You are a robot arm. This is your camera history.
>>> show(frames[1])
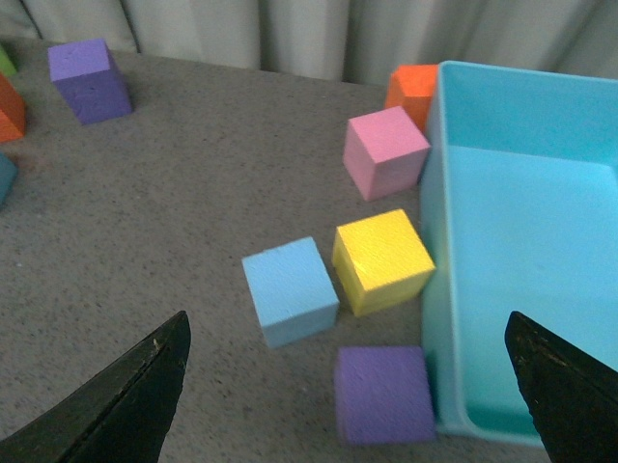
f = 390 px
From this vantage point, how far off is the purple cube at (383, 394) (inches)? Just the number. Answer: 9.8
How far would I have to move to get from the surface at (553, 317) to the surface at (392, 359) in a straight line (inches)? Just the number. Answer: 7.1
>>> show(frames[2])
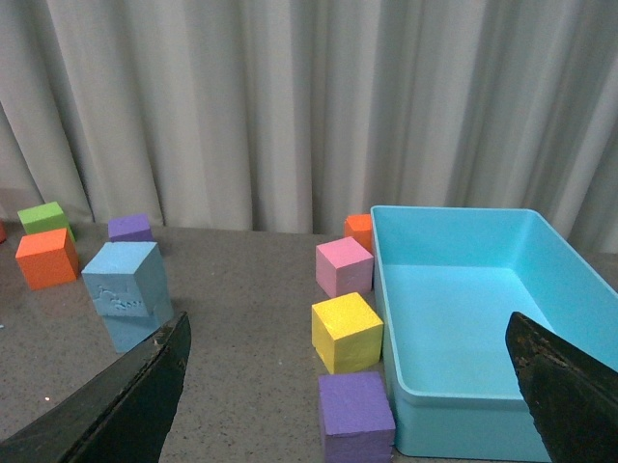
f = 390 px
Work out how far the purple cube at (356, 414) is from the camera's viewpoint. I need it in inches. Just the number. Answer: 12.7
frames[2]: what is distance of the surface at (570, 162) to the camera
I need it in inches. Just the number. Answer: 24.4
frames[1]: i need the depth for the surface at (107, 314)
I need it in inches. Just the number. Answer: 13.0
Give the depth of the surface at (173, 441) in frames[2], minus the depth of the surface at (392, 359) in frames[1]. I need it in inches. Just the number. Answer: 4.2
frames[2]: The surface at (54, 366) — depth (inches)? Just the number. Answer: 17.4
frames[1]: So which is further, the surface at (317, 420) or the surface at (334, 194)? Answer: surface at (334, 194)
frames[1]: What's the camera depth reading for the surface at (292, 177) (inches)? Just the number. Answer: 16.3
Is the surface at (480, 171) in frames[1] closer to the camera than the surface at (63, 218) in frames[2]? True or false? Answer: True
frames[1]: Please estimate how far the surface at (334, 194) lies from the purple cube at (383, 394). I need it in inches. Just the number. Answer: 8.5
